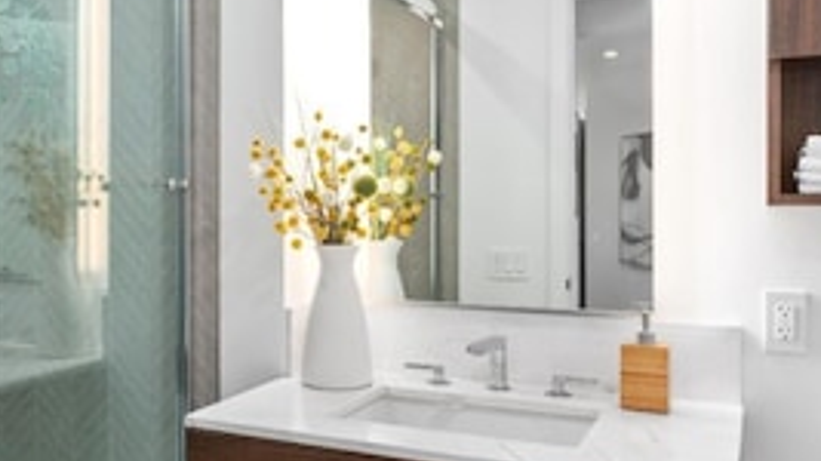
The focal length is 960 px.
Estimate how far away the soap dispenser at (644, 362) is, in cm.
180.9
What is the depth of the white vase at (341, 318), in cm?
203.9
